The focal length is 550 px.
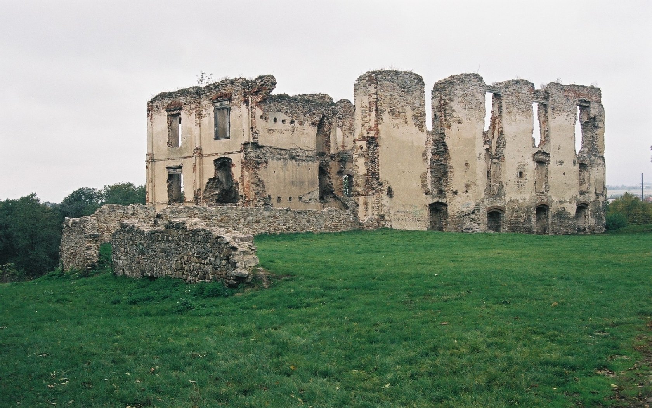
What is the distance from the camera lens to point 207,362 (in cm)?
832

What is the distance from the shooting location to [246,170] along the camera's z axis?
31859 millimetres

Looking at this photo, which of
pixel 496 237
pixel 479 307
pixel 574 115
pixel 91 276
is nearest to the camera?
pixel 479 307

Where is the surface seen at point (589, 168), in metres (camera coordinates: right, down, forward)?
(17.54, -2.39, 36.78)

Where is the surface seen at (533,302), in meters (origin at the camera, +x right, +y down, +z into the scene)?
(4.00, 1.91, 10.66)

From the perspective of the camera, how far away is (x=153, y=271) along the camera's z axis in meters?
15.7

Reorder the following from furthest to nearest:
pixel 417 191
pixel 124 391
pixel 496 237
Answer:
pixel 417 191 → pixel 496 237 → pixel 124 391

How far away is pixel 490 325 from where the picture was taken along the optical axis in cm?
925

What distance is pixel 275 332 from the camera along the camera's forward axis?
948 cm

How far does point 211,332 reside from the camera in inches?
389

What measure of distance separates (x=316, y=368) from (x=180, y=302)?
5336mm

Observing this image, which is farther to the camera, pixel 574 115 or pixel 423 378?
pixel 574 115

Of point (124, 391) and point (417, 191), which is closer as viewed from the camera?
point (124, 391)

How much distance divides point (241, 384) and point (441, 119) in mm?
24981

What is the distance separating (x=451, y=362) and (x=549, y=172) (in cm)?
2970

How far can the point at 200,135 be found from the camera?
34.1 meters

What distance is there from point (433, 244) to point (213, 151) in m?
17.3

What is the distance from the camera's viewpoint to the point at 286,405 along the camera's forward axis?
22.5 ft

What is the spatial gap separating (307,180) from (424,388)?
94.4ft

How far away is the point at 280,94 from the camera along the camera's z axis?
3447 cm

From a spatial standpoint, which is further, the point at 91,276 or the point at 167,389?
the point at 91,276

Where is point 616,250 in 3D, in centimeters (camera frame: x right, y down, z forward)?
(980, 155, 1861)

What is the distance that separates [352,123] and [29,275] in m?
31.0
